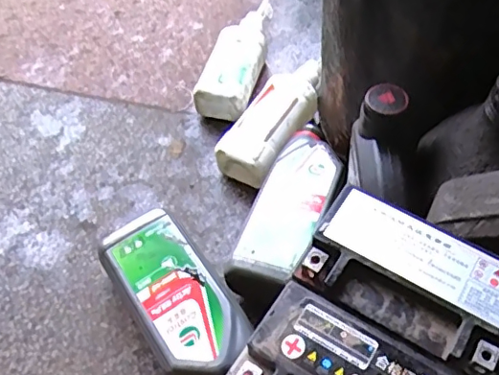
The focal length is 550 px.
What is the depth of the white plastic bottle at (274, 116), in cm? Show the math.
Endpoints: (318, 60), (230, 178)
Actual size ≈ 19.8 cm
Apparent size = √((318 − 230)² + (178 − 60)²) = 147 px
Depth = focal length × actual size ÷ apparent size = 550 × 19.8 ÷ 147 = 74.1 cm
